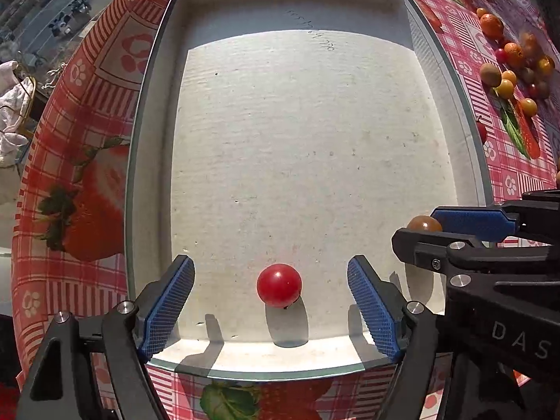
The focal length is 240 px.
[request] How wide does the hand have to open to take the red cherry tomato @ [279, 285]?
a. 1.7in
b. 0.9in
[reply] b
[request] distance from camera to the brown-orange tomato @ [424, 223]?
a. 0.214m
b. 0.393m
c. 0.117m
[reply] c
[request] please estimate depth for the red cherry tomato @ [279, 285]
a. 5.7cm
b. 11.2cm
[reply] b
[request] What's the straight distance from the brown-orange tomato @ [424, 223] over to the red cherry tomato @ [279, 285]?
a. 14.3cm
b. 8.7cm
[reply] b
